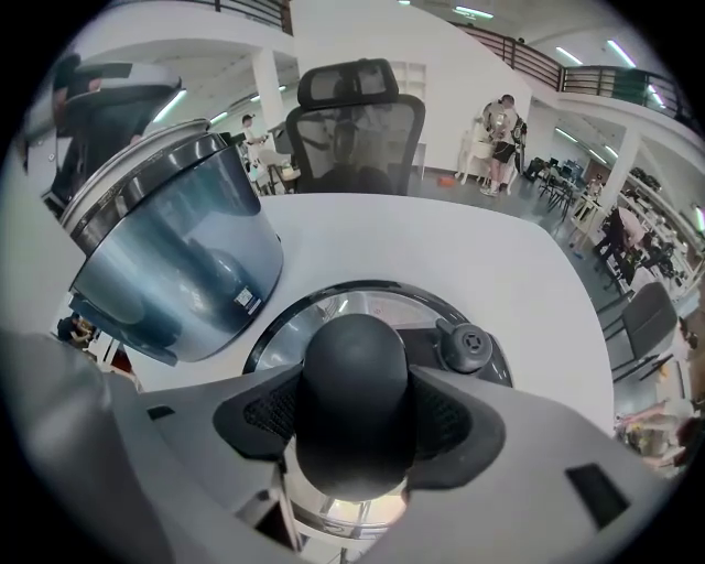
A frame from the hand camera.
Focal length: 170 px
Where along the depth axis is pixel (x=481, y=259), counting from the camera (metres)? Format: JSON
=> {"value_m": 0.224}
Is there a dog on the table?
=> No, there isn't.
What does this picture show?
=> A gripper is over a white table with a shiny blue pot-like appliance and a round lid, in a large workspace with people and chairs in the background.
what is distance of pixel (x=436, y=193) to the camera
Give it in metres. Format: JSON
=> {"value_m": 2.100}
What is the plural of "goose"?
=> Geese.
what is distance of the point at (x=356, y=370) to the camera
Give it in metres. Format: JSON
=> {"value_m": 0.090}
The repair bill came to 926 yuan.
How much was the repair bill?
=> The repair bill was 926 yuan.
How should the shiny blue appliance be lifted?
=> Keep it upright and support both sides.
